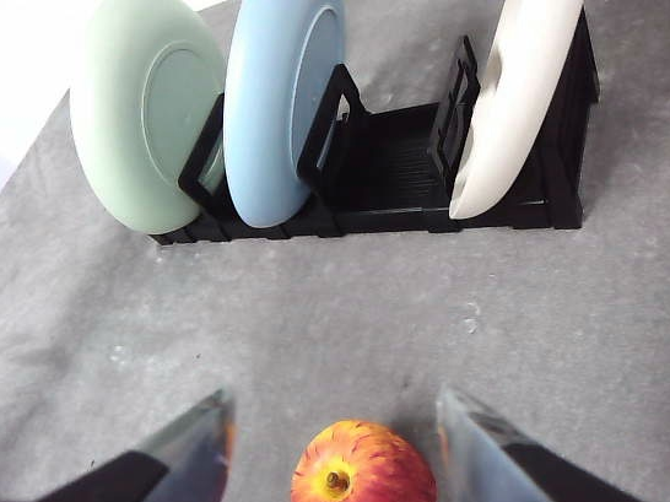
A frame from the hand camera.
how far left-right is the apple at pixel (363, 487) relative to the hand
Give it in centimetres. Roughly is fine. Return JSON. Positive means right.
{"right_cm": 1}
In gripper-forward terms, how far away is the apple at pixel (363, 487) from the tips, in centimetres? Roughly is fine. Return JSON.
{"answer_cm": 10}
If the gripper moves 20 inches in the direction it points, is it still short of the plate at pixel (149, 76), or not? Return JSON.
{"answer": false}
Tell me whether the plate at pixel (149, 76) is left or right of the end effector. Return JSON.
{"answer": "left"}
